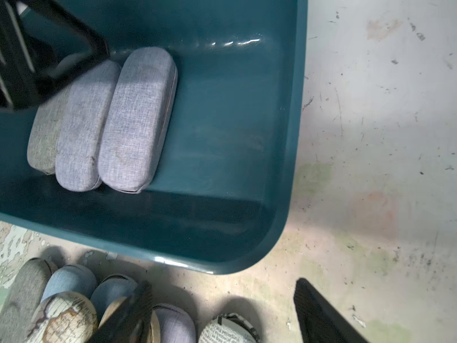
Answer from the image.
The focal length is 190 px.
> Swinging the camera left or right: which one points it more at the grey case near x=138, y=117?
left
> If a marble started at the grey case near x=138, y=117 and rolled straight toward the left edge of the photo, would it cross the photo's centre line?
no
